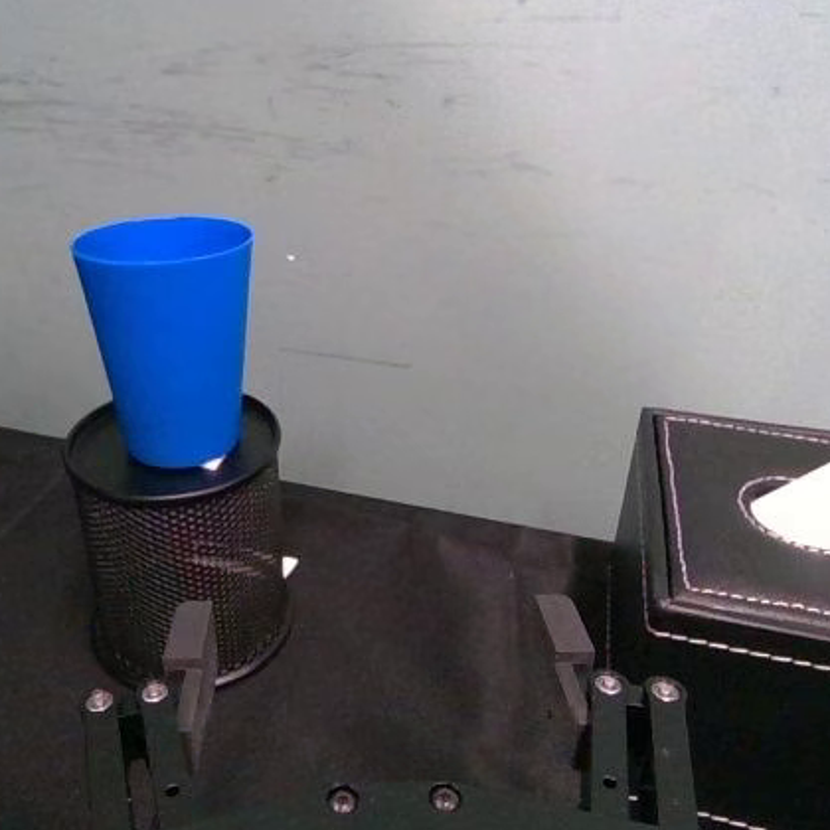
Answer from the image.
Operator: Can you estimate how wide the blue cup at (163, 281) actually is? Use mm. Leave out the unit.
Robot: 51
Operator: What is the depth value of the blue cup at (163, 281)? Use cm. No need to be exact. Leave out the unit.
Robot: 25
